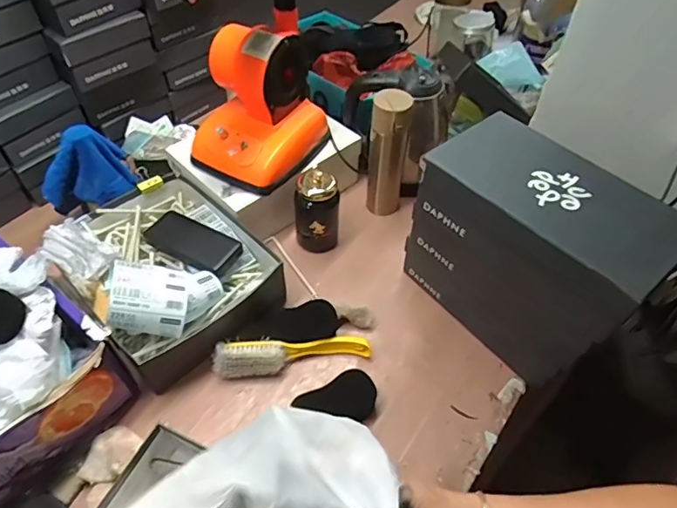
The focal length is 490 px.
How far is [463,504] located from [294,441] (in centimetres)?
13.7

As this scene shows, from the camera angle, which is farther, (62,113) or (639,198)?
(62,113)

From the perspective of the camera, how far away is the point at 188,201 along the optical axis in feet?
2.991

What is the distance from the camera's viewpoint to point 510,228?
1.873 ft

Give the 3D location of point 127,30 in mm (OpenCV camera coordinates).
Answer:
(-378, -402, 873)

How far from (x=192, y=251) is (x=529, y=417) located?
32.86 inches

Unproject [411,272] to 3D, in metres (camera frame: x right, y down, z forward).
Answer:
(0.127, 0.032, 0.843)

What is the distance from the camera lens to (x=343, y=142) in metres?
0.950

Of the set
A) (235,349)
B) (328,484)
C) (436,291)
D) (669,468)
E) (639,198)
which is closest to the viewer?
(328,484)

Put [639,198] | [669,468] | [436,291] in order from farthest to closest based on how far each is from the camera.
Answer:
[669,468], [436,291], [639,198]

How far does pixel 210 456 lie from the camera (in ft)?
1.505

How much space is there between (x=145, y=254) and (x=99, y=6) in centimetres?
42.9

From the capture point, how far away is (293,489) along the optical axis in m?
0.325

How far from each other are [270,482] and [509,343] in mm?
471

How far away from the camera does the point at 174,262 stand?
0.799 m

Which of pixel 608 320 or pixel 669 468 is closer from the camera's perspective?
pixel 608 320

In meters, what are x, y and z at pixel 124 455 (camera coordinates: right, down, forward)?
(-0.283, 0.265, 0.635)

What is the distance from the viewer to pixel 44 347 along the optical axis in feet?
1.962

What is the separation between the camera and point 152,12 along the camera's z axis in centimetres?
89.6

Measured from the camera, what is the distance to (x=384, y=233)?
1005 mm

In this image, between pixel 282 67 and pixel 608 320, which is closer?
pixel 608 320

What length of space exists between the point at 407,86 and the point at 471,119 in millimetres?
260

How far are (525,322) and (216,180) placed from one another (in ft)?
1.803
